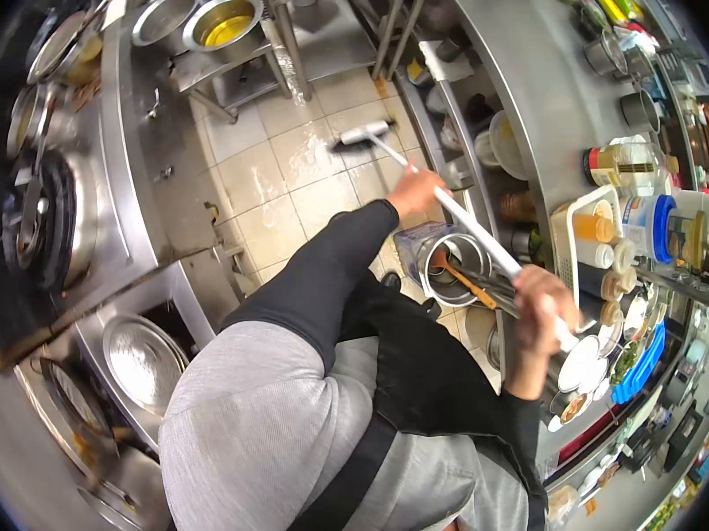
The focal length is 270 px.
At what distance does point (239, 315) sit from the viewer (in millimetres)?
206

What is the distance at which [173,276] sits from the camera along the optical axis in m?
0.58

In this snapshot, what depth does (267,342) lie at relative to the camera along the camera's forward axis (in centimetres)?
17.0

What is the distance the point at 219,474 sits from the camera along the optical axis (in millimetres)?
92

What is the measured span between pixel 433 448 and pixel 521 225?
40.65 inches

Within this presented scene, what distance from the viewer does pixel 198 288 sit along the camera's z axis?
622 mm

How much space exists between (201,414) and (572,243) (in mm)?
622

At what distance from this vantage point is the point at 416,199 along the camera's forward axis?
0.50 m

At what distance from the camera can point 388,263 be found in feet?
4.57

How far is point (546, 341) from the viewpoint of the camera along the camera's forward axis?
0.743 ft

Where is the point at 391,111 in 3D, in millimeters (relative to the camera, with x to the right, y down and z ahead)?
(195, -787, 1232)

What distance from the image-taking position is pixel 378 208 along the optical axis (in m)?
0.45

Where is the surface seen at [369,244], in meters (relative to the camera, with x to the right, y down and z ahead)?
(0.022, -0.032, 0.404)

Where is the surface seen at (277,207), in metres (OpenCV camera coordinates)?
(-0.384, -0.295, 1.321)

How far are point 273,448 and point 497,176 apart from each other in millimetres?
901
